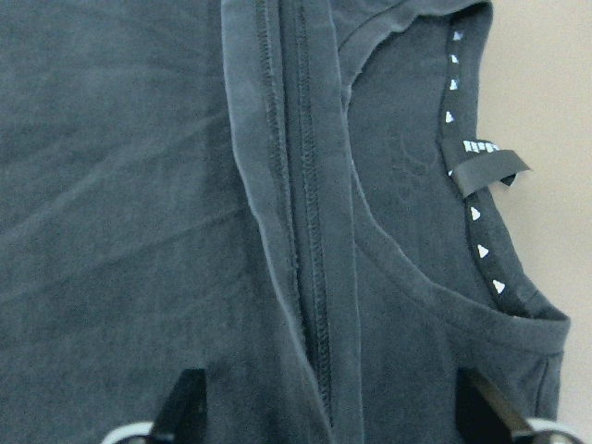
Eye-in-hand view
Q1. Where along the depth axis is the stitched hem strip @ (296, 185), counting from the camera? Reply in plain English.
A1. Estimated at 18.0 centimetres.

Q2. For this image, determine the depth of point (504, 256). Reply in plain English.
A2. 20.1 centimetres from the camera.

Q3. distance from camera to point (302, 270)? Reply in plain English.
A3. 16.9 centimetres, roughly.

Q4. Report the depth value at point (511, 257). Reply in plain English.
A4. It's 20.2 centimetres away.

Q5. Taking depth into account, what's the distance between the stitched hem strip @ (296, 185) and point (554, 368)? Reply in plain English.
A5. About 13.5 centimetres apart.

